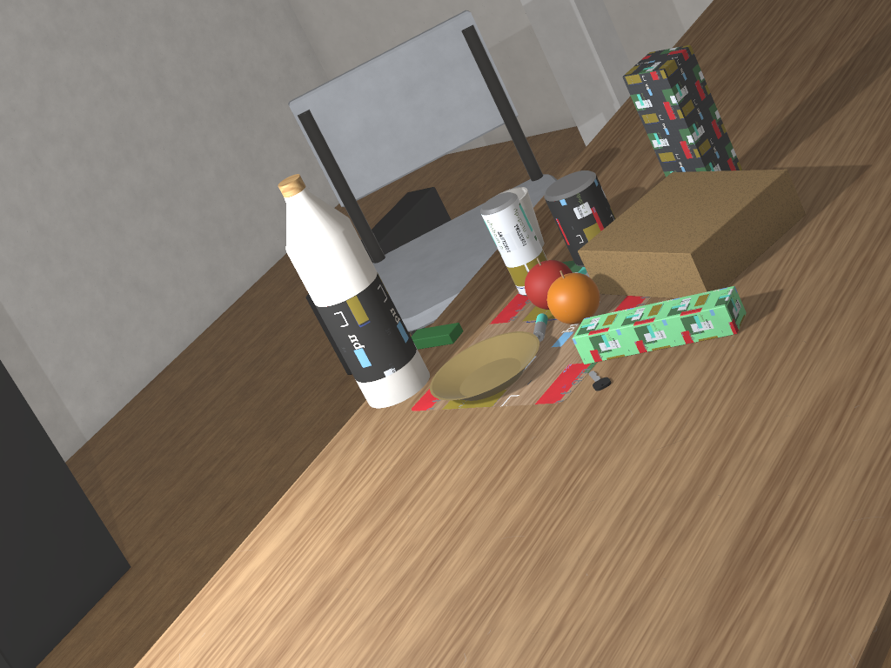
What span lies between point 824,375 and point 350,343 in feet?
2.08

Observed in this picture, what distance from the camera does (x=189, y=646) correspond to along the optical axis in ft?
6.14

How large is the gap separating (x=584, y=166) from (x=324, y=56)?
323.5 centimetres

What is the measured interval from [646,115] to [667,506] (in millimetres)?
717

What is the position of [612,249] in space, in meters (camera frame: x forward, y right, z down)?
(2.131, 0.206, -0.105)

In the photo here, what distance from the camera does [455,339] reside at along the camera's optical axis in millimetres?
2273

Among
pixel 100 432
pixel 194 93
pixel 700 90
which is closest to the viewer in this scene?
pixel 700 90

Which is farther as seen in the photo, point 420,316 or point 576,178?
point 420,316

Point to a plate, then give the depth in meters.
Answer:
(485, 367), 2.150 meters

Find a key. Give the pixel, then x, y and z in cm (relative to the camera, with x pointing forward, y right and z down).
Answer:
(599, 382), at (197.9, 17.7, 5.5)

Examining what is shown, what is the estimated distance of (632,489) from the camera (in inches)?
68.86

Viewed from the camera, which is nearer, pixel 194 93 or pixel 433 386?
pixel 433 386

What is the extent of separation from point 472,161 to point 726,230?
3.52 metres

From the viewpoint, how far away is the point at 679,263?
2.04m

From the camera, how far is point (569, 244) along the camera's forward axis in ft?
7.49

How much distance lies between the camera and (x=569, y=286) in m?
2.12

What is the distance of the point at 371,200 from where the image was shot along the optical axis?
222.18 inches

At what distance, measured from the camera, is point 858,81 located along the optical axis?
244.2 centimetres

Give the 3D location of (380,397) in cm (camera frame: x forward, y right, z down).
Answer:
(218.3, -8.2, 8.1)
